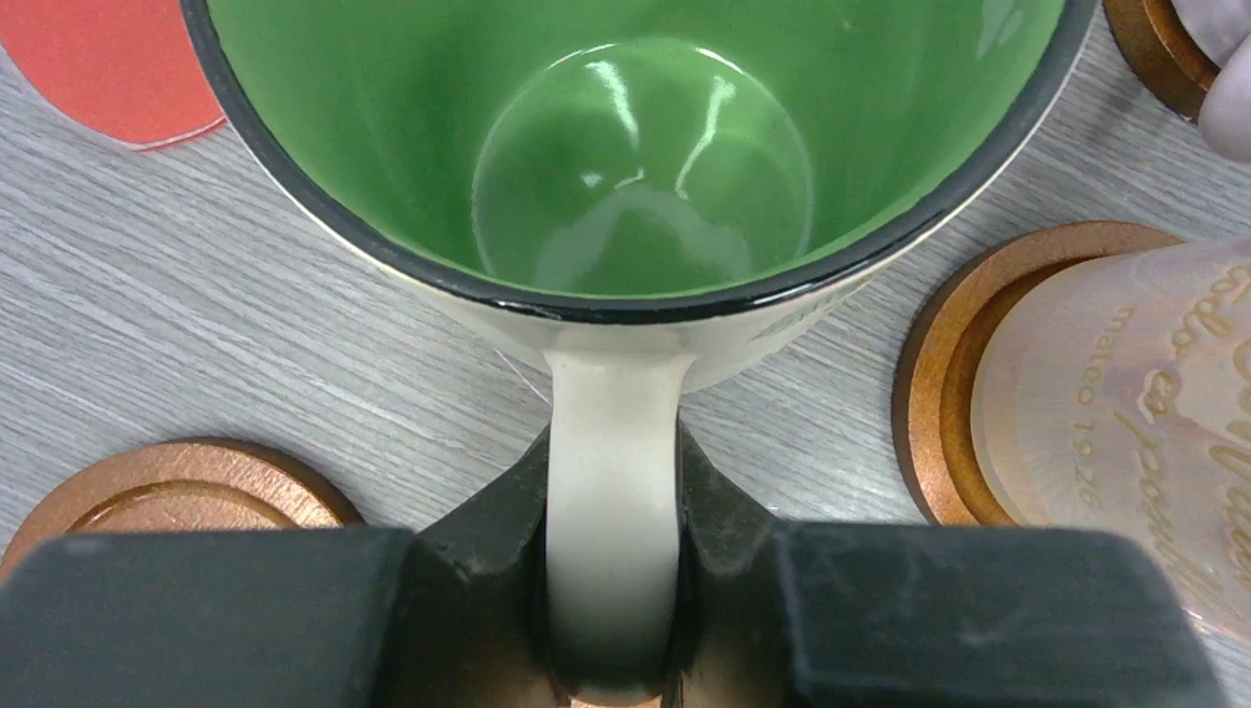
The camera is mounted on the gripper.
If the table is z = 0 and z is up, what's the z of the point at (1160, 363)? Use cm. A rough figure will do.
Its height is 7 centimeters.
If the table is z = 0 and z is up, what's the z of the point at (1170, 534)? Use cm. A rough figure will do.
Its height is 8 centimeters.
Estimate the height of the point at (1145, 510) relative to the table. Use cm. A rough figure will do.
It's 7 centimeters up.
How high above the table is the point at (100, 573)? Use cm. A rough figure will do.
It's 15 centimeters up.
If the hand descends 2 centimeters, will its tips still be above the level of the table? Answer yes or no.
yes
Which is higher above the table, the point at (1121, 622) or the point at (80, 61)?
The point at (1121, 622) is higher.
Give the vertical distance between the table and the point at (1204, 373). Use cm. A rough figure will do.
Its height is 8 centimeters.
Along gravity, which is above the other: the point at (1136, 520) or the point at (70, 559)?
It's the point at (70, 559).
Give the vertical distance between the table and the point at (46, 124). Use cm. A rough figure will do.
It's 0 centimeters up.
